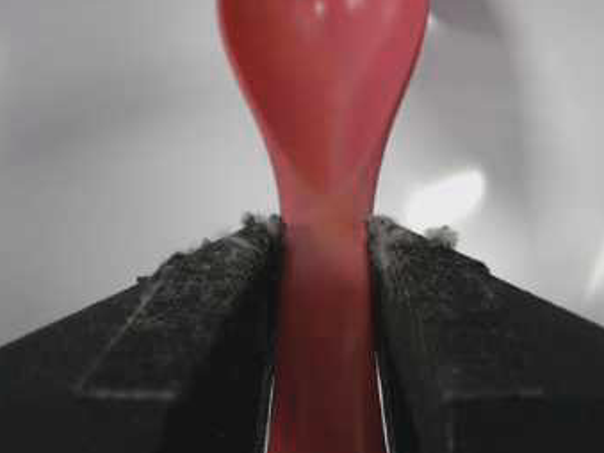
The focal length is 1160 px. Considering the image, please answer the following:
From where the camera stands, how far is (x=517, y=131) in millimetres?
234

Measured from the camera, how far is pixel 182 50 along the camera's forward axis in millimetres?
242

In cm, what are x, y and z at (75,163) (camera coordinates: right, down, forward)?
(-4.6, -1.3, 23.7)

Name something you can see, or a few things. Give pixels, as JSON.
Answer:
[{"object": "pink-red spoon", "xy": [321, 34]}]

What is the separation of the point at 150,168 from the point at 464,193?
0.217ft

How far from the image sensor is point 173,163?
245 millimetres

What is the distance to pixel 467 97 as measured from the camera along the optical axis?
9.44 inches

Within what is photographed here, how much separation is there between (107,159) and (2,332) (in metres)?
0.043

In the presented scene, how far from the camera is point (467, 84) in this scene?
23.9cm

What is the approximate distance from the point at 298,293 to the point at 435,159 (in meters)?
0.092

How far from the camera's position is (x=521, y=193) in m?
0.235

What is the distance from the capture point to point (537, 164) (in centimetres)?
23.1

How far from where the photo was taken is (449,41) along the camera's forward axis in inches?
9.35

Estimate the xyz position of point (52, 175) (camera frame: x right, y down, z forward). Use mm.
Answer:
(-50, -10, 233)
